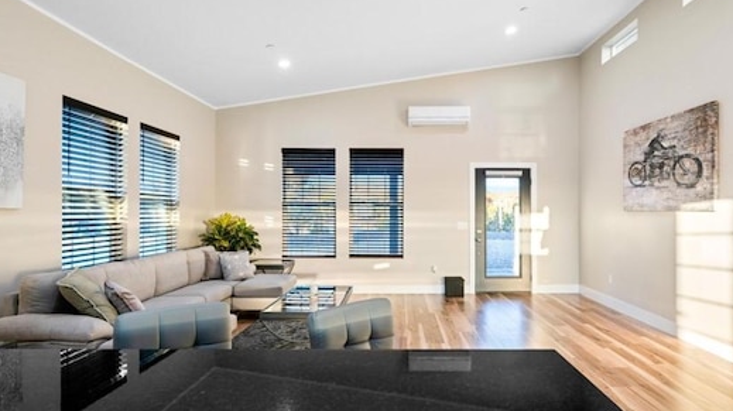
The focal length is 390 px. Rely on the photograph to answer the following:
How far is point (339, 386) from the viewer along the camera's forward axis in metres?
0.86

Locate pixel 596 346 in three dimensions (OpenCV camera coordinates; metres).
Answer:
(2.25, 1.38, 3.66)

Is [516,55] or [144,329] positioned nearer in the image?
[144,329]

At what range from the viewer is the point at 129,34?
13.2ft

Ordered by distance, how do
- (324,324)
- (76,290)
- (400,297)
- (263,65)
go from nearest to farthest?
(324,324), (76,290), (263,65), (400,297)

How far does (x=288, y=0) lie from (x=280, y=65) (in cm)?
150

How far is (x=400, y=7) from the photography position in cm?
407

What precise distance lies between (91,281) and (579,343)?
439 cm

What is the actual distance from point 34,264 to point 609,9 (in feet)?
21.5

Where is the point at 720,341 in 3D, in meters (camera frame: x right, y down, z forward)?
(3.24, 1.24, 3.36)

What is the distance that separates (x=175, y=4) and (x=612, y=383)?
4775 millimetres

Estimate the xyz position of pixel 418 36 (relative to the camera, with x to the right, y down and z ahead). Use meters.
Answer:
(0.65, -2.06, 4.78)

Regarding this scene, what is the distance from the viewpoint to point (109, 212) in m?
4.33

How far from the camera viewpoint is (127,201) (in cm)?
457

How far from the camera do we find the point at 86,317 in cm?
293

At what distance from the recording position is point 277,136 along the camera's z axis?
6.55 meters

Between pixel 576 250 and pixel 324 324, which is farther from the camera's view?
pixel 576 250

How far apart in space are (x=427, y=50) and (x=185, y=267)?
411cm

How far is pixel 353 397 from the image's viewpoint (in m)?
0.80

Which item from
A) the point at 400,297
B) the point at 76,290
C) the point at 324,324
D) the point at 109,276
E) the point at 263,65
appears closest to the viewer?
the point at 324,324

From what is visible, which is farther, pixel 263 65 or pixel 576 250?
pixel 576 250

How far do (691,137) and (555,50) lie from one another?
106 inches

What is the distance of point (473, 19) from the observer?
4507mm
